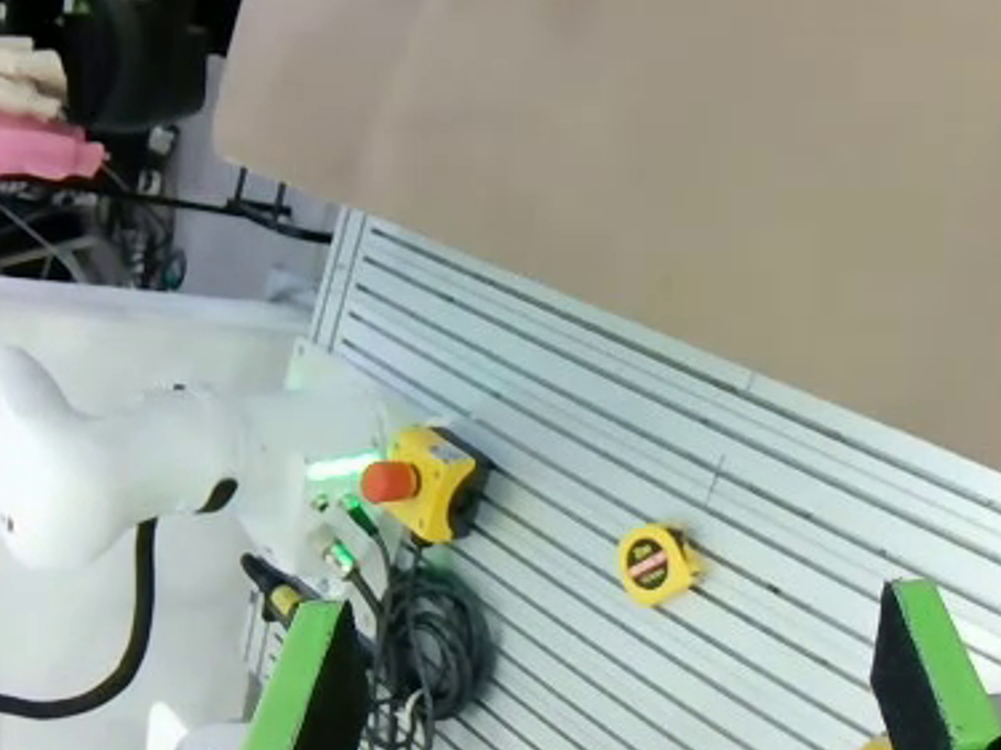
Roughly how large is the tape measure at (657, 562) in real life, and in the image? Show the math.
True size: about 5.8 cm
Edge pixels: (639, 526), (674, 596)
Apparent size = sqrt((674 - 639)^2 + (596 - 526)^2) = 78 px
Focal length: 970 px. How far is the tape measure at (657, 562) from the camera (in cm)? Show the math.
Depth = focal length * true size / apparent size = 970 * 5.8 / 78 = 72.1 cm
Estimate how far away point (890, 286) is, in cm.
48.6
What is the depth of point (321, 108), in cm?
80.3
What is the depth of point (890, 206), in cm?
48.8
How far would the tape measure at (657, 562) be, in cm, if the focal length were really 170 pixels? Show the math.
Depth = focal length * true size / apparent size = 170 * 5.8 / 78 = 12.6 cm
